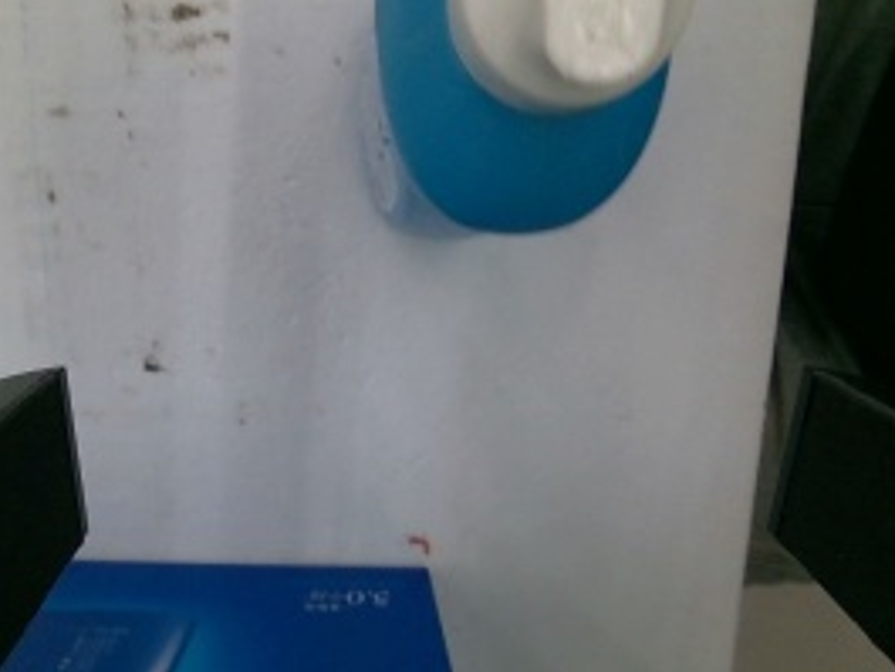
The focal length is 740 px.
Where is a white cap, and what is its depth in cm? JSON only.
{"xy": [569, 35], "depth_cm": 9.1}
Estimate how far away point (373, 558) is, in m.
0.316
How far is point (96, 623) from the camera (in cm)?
26.4
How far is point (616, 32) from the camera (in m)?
0.092
